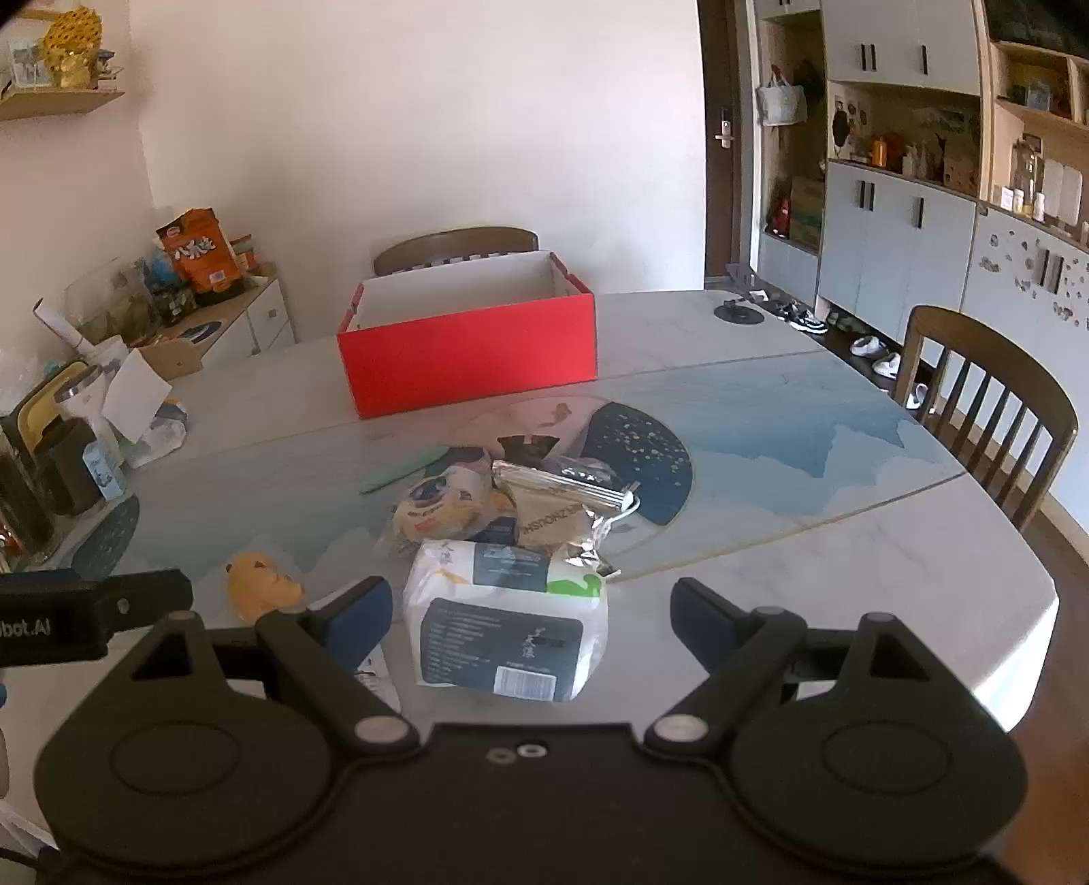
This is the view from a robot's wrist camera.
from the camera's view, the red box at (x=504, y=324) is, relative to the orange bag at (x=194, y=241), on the right.
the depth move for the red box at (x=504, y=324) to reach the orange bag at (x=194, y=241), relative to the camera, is farther
